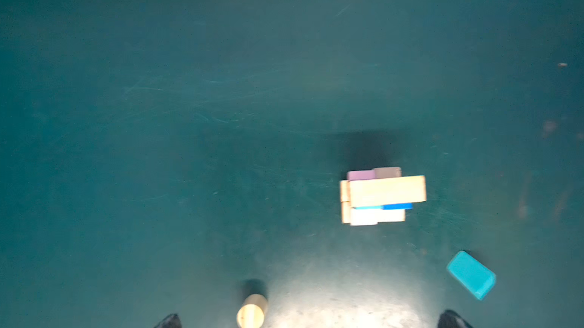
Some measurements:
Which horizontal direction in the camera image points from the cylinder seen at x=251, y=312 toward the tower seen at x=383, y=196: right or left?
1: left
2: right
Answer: 2
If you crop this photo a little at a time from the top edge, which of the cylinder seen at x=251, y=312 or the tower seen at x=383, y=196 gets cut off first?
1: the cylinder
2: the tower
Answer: 2
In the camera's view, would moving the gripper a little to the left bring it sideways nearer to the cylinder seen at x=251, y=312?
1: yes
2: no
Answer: 1
